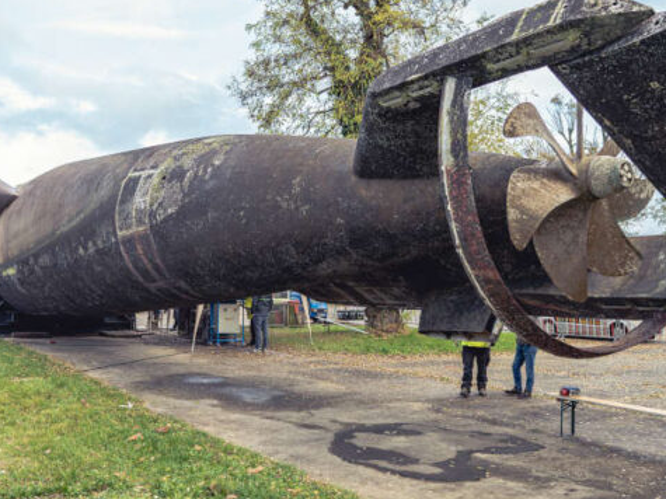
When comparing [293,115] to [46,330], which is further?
[293,115]

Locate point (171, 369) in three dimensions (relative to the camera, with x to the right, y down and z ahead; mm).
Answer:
(-3200, 2377, 13060)

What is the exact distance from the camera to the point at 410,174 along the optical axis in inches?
264

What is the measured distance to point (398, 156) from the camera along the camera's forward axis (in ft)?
21.4

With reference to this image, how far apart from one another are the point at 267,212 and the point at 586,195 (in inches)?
131

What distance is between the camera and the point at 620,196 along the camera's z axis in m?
6.46

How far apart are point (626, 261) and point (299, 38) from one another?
663 inches

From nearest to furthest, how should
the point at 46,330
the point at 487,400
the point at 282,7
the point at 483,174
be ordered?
the point at 483,174, the point at 487,400, the point at 46,330, the point at 282,7

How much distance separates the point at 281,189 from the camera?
734 centimetres

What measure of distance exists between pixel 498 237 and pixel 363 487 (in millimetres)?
2647

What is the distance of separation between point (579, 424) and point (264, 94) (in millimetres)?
15637

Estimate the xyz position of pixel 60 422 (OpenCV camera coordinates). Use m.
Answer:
(-3.12, 1.98, 7.49)

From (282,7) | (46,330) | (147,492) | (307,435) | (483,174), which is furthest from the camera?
(282,7)

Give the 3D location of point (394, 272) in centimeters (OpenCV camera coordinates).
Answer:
(70, 26, 764)

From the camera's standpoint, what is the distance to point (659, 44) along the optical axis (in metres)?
4.12

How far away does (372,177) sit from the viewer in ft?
22.4

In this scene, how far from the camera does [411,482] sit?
20.0ft

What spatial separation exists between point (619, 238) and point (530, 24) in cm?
235

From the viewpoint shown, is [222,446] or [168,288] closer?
[222,446]

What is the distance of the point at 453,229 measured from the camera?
15.7 feet

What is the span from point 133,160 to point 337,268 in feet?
12.4

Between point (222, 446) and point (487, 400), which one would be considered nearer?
point (222, 446)

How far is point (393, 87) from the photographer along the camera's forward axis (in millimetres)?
5717
